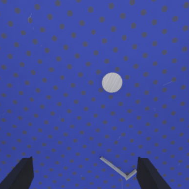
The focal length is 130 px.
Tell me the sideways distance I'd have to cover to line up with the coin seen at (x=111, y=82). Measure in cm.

Taken left-right from the claw, the coin seen at (x=111, y=82) is located 3.0 centimetres right.

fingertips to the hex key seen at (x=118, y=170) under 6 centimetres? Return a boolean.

False

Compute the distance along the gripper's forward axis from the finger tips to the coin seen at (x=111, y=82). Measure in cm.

Counting only the direction the gripper points, the coin seen at (x=111, y=82) is ahead of the jaw tips by 9.2 centimetres.

